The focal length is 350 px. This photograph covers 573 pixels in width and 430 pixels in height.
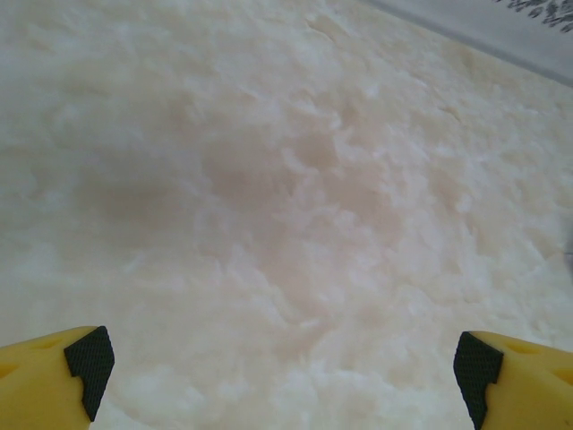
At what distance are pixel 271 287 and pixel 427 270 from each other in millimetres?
136

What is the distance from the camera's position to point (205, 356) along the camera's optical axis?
206mm

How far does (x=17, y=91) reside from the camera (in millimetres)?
218

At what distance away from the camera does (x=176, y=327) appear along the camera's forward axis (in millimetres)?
205

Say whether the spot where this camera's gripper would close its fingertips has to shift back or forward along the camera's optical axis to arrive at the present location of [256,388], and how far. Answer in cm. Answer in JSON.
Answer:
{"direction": "forward", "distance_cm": 11.6}

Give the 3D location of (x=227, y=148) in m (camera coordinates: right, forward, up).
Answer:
(-0.039, 0.258, 0.051)

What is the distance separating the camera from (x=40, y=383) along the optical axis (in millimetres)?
68

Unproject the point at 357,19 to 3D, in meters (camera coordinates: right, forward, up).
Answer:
(0.080, 0.365, 0.207)

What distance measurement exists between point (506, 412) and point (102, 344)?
3.75 inches

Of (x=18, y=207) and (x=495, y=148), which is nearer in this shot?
(x=18, y=207)

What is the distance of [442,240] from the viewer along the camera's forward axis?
0.303 m

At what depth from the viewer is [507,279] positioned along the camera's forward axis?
12.42 inches

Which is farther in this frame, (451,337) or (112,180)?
(451,337)

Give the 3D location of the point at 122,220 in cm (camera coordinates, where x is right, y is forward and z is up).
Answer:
(-9.7, 21.5, -0.2)

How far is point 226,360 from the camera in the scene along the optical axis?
8.22 inches

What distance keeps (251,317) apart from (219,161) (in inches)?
4.33

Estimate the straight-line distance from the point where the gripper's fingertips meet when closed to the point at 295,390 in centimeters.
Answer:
14.3

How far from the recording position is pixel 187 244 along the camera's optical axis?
0.224 m

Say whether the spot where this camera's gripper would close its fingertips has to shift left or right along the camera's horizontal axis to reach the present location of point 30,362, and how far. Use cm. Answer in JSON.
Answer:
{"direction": "left", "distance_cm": 5.1}

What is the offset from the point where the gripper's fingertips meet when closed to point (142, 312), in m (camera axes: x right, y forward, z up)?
(-0.080, 0.108, -0.020)

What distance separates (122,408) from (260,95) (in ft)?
0.766

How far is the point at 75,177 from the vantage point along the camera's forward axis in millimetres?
213

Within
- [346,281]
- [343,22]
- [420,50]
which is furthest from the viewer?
[420,50]

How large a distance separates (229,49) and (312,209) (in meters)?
0.150

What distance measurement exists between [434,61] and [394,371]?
32.9 centimetres

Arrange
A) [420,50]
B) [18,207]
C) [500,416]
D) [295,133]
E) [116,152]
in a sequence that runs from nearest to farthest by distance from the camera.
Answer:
[500,416] → [18,207] → [116,152] → [295,133] → [420,50]

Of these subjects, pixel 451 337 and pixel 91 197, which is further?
pixel 451 337
